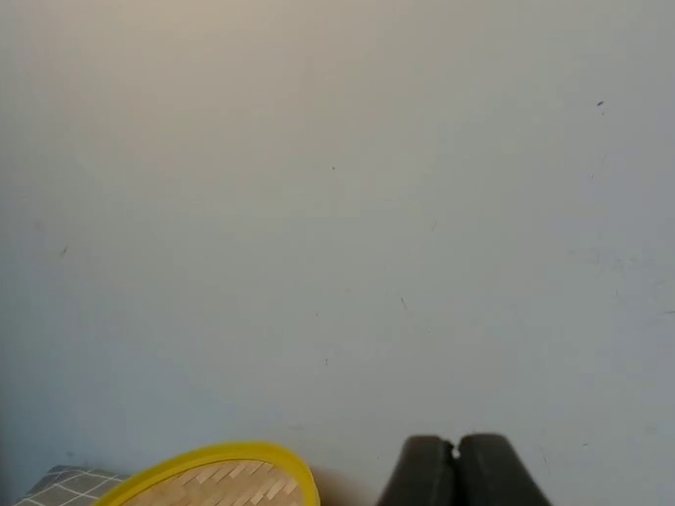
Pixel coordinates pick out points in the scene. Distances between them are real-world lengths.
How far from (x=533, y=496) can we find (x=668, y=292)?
611mm

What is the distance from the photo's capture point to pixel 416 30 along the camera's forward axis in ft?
2.439

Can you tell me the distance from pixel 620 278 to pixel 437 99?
0.705 feet

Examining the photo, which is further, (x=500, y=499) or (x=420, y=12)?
(x=420, y=12)

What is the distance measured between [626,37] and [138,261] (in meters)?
0.616

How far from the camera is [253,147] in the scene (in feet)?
2.913

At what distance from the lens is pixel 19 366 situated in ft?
4.067

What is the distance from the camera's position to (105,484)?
1118 mm

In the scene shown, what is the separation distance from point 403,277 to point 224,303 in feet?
0.793

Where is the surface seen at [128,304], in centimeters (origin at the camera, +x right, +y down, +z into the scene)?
(-24.2, 6.0, 106.6)

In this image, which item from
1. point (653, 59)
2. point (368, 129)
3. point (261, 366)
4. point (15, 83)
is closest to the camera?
point (653, 59)

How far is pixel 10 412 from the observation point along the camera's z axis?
1.282m

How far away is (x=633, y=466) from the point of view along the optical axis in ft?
2.322

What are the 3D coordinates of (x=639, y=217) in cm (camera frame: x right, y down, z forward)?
(23.0, -2.7, 65.9)

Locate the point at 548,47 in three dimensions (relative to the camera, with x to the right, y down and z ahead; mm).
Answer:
(162, -159, 674)

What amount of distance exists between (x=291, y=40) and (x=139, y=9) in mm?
203

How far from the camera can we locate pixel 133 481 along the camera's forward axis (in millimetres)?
925

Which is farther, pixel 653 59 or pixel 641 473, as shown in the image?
pixel 641 473

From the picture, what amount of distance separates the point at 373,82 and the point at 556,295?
24.5 cm

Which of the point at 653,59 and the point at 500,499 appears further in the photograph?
the point at 653,59

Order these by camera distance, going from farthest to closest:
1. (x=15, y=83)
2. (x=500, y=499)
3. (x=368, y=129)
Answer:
1. (x=15, y=83)
2. (x=368, y=129)
3. (x=500, y=499)

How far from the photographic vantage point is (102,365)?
3.690 ft

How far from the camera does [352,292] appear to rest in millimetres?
853
